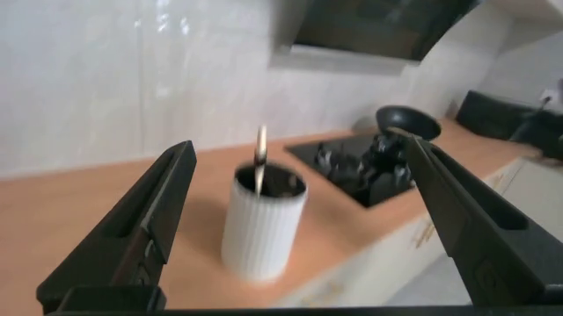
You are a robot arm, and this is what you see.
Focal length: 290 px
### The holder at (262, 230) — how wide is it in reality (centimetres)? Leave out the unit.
13.0

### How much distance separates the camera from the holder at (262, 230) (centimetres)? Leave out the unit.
49.6

